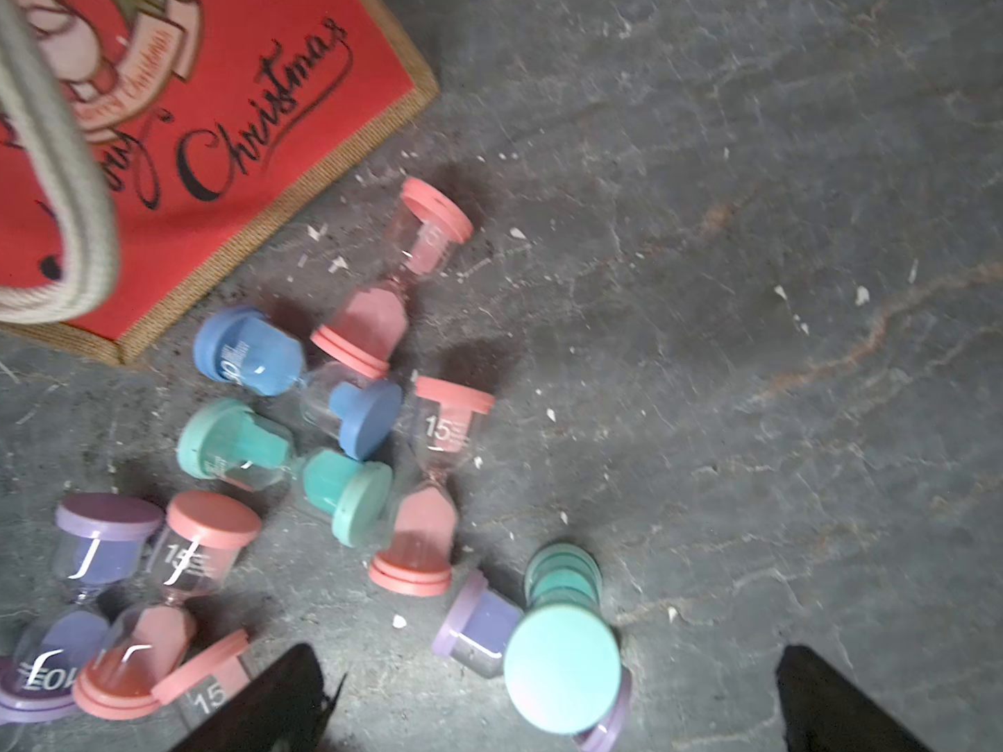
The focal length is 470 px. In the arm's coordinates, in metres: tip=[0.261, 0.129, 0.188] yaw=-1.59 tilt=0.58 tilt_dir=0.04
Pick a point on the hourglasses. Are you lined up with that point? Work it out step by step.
Hourglasses: at (431, 487)
Going straight down, the gripper lands at: (575, 530)
Gap right in the image ≈ -0.080 m
Gap up in the image ≈ 0.024 m
Image right, in the arm's axes = (cos(yaw), sin(yaw)) = (cos(-1.59), sin(-1.59)) = (-0.019, -1.000)
Image up, in the arm's axes = (-sin(yaw), cos(yaw)) = (1.000, -0.019)
Move = gap right · image right + gap up · image up = -0.080 · (-0.019, -1.000) + 0.024 · (1.000, -0.019) = (0.026, 0.080) m
Goal = tip + move = (0.261, 0.129) + (0.026, 0.080) = (0.287, 0.209) m
Distance to move = √(0.026² + 0.080²) = 0.084 m
Lined up (within 0.02 m)? 0.084 ≥ 0.02, so no
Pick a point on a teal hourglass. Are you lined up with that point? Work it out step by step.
Teal hourglass: at (561, 668)
Going straight down, the gripper lands at: (575, 530)
Gap right in the image ≈ -0.003 m
Gap up in the image ≈ -0.033 m
Image right, in the arm's axes = (cos(yaw), sin(yaw)) = (cos(-1.59), sin(-1.59)) = (-0.019, -1.000)
Image up, in the arm's axes = (-sin(yaw), cos(yaw)) = (1.000, -0.019)
Move = gap right · image right + gap up · image up = -0.003 · (-0.019, -1.000) + (-0.033) · (1.000, -0.019) = (-0.033, 0.004) m
Goal = tip + move = (0.261, 0.129) + (-0.033, 0.004) = (0.228, 0.133) m
Distance to move = √((-0.033)² + 0.004²) = 0.033 m
Lined up (within 0.02 m)? 0.033 ≥ 0.02, so no
